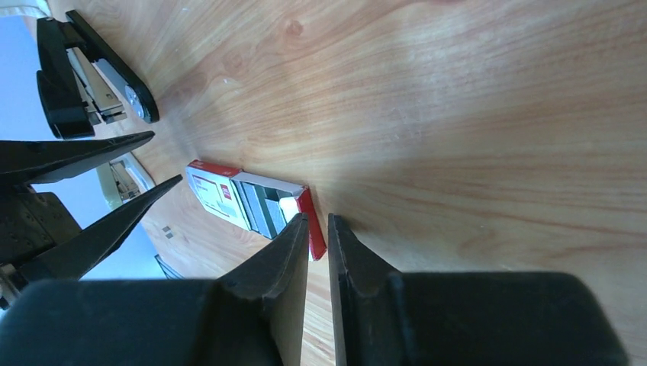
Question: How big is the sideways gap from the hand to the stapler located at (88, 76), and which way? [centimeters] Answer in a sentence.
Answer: The TCP must translate sideways to align with the stapler located at (88, 76), by 18.5 cm to the left.

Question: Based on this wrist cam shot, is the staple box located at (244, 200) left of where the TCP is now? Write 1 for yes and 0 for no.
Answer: 1

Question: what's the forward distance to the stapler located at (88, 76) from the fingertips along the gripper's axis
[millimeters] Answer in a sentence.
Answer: In the pointing direction, the distance still to close between the jaws and the stapler located at (88, 76) is 154 mm.

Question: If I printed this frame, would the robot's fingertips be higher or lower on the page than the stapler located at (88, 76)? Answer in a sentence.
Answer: In the frame, the robot's fingertips appear lower than the stapler located at (88, 76).

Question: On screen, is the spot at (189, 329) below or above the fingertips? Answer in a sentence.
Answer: In the image, the spot at (189, 329) is below the fingertips.

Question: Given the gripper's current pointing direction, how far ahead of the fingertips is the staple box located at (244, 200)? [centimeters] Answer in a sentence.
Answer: The approach-axis offset between the TCP and the staple box located at (244, 200) is 3.2 cm.

